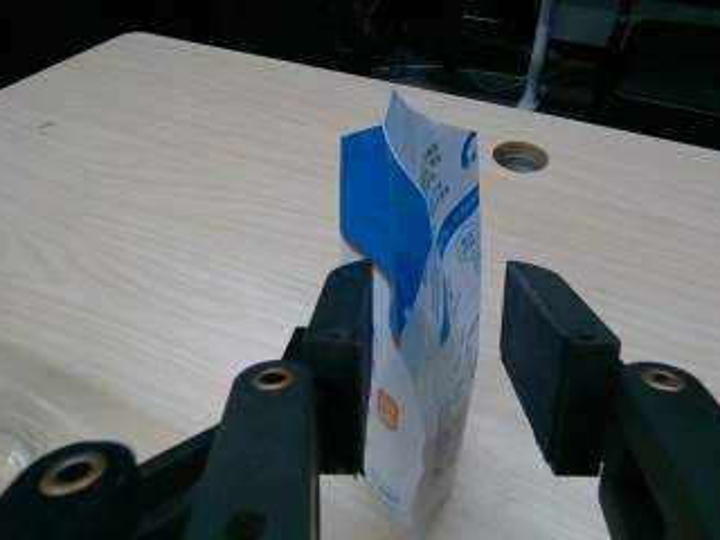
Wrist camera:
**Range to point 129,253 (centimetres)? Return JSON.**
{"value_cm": 36.8}

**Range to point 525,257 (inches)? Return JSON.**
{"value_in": 13.4}

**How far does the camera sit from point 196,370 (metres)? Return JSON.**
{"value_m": 0.294}

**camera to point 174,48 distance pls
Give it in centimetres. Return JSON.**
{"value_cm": 62.1}

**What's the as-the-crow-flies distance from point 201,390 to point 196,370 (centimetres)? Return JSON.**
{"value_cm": 1.4}

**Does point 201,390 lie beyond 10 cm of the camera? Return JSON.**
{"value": true}

